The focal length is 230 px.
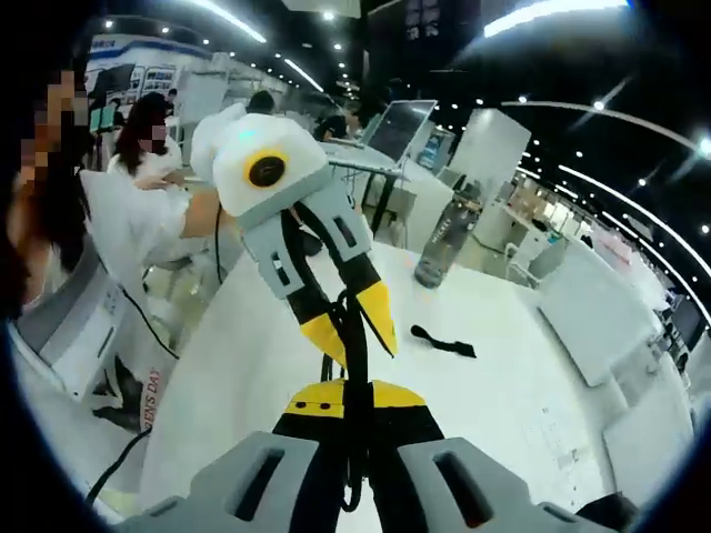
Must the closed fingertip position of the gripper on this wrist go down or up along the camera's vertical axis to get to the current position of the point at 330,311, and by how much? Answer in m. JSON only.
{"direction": "up", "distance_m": 0.027}

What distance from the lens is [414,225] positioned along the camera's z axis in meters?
2.17

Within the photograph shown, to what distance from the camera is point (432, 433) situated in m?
0.06

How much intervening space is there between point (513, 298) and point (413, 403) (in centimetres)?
72.6

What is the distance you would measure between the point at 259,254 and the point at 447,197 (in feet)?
6.91

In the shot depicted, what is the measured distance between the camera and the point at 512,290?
691mm

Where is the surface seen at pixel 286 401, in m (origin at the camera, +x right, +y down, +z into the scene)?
(-0.093, 0.155, 0.229)

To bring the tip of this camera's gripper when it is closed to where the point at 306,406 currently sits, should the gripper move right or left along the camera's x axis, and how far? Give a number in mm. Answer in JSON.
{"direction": "left", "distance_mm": 34}

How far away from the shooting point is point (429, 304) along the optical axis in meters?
0.48

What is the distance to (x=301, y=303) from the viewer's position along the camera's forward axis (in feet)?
0.49

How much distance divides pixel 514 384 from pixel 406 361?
0.773 ft

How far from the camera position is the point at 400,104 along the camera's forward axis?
72.3 cm

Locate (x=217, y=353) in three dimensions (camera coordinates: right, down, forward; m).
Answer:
(-0.190, 0.110, 0.242)

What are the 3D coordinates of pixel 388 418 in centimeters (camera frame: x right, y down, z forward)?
(0.8, 5.5, 7.2)

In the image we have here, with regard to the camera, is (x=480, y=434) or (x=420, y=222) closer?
(x=480, y=434)

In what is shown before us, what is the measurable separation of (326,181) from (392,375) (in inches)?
10.59

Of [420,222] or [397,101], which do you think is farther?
[420,222]

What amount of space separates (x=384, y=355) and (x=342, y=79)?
6.36m

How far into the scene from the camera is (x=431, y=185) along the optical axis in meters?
1.99

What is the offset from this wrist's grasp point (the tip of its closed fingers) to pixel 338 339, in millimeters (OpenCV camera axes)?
(-29, -10, 15)

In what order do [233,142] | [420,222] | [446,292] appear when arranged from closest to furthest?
[233,142], [446,292], [420,222]

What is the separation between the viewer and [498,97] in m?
3.05

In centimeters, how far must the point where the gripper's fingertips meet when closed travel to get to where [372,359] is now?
21.0

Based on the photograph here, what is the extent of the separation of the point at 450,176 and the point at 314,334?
4136 millimetres

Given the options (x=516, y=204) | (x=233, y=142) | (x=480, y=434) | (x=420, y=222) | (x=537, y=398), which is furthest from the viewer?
(x=516, y=204)

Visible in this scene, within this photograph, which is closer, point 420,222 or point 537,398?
point 537,398

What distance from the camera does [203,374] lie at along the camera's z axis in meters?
0.21
